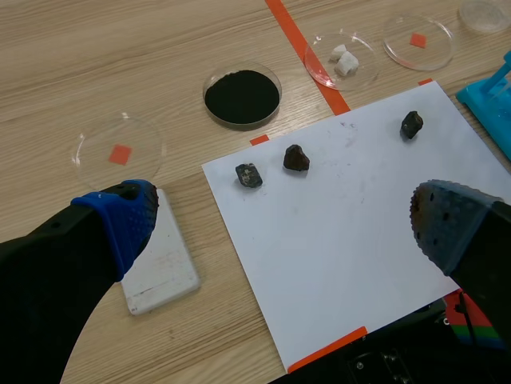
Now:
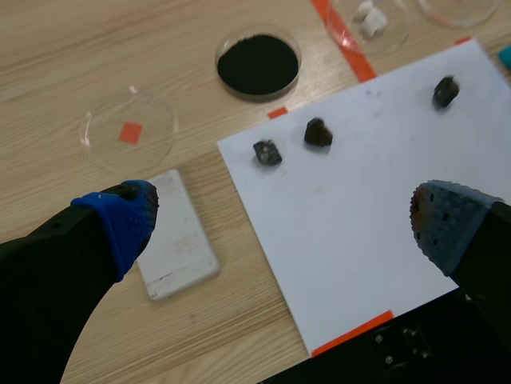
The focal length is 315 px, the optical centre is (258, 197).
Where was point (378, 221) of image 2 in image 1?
[351, 240]
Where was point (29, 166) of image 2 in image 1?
[18, 184]
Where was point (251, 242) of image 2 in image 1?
[231, 259]
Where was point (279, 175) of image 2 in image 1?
[260, 197]
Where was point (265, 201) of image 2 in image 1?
[245, 220]
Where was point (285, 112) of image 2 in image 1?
[266, 139]
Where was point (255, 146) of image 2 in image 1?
[237, 168]
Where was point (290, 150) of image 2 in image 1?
[270, 174]
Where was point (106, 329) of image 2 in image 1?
[83, 344]
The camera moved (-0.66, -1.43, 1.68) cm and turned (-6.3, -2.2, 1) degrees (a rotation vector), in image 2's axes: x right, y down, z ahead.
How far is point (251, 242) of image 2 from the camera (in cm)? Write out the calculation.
Match in image 1: (231, 259)
Lens distortion: small
With the camera's turn undone = (231, 259) rotated by (6.3, 2.2, -1) degrees = (244, 224)
Disparity in y = 224 - 242 = -18 px
Pixels from centre = 224 - 197 = 27 px
Depth = (focal length * move down - pixels from centre * move ahead) / disparity = (315 * (-1.43) - 27 * 1.68) / (-18) = (-450.45 - 45.36) / (-18) = -495.81 / (-18) = 27.5 cm
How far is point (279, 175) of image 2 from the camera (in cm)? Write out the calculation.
Match in image 1: (260, 197)
Lens distortion: small
With the camera's turn undone = (260, 197) rotated by (6.3, 2.2, -1) degrees = (272, 162)
Disparity in y = 162 - 175 = -13 px
Pixels from centre = 162 - 197 = -35 px
Depth = (focal length * move down - pixels from centre * move ahead) / disparity = (315 * (-1.43) - (-35) * 1.68) / (-13) = (-450.45 - (-58.8)) / (-13) = -391.65 / (-13) = 30.1 cm
